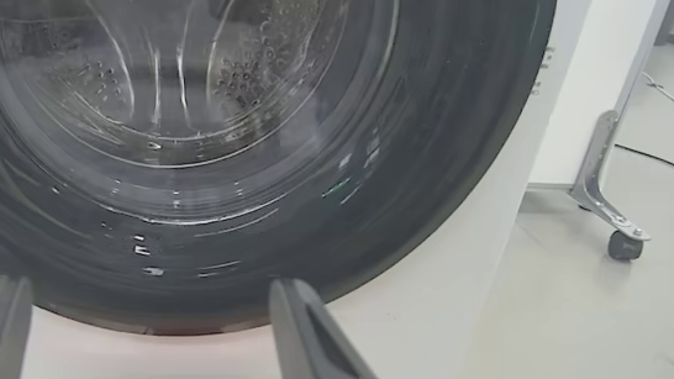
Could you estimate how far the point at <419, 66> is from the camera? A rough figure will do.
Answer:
18 inches from the camera.
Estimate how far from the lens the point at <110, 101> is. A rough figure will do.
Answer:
About 17 inches from the camera.
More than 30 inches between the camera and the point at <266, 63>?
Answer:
no
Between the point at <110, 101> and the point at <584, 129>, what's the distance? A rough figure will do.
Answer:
41 inches
